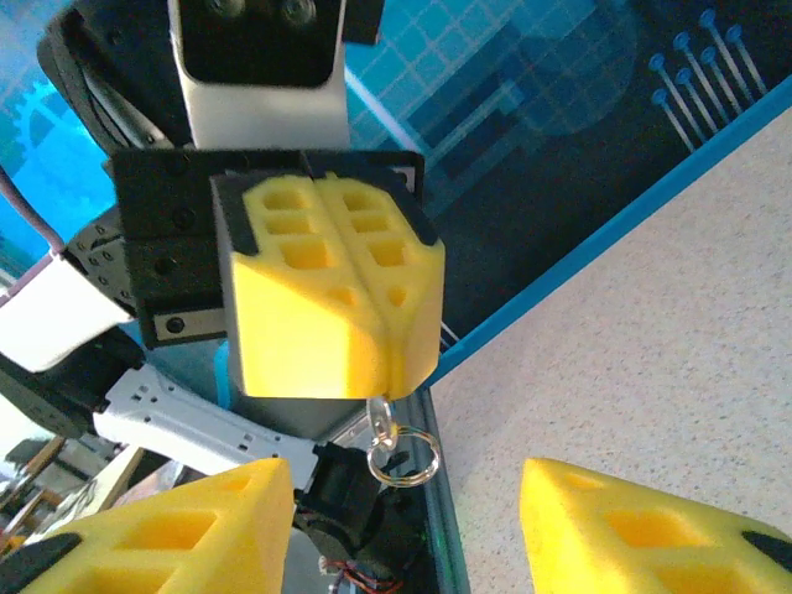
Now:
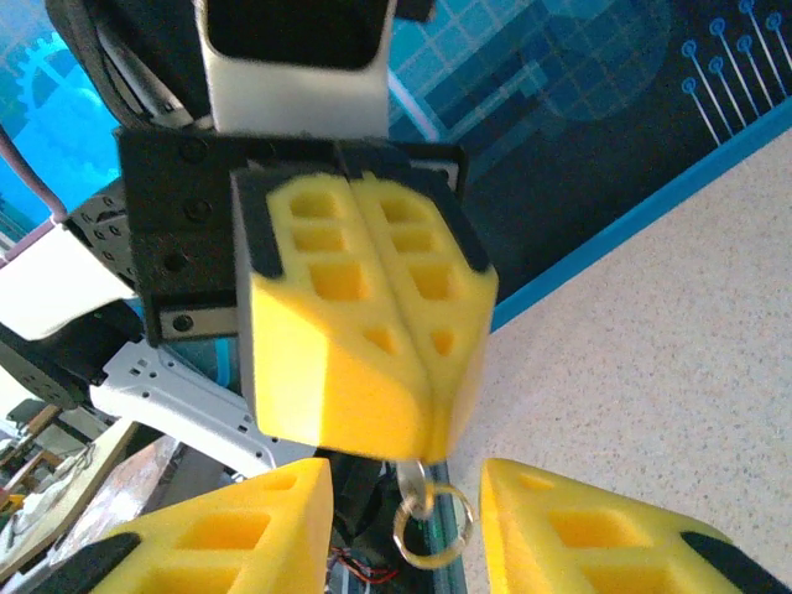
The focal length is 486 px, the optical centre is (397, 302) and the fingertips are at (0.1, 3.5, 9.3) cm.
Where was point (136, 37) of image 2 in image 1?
[119, 78]
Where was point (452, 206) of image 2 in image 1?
[405, 197]
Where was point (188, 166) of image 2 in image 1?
[173, 179]
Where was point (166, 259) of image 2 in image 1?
[157, 264]
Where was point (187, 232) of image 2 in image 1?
[174, 238]
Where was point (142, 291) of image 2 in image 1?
[137, 296]
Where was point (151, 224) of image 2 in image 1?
[142, 233]
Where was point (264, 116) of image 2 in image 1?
[237, 134]
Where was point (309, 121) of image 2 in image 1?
[278, 136]
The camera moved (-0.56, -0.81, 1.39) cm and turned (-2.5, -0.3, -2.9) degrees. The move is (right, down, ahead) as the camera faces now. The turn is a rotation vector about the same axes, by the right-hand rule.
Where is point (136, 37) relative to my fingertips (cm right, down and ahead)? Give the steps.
Same point in image 1: (119, 78)
Lens distortion: small
Corrected for the turn = (119, 78) rotated by (2.5, 0.3, 2.9) degrees = (129, 38)
Shift in x = 129 - 136 = -7 px, too small to triangulate
Depth by eye ≈ 16.6 cm
Right of the camera ≈ -9.0 cm
Down from the camera ≈ -9.2 cm
Offset = (right, down, depth) - fingertips = (-9.0, -9.2, 16.6) - (0.1, 3.5, 9.3) = (-9.1, -12.7, 7.3) cm
Would the fingertips close on that exact spot? no
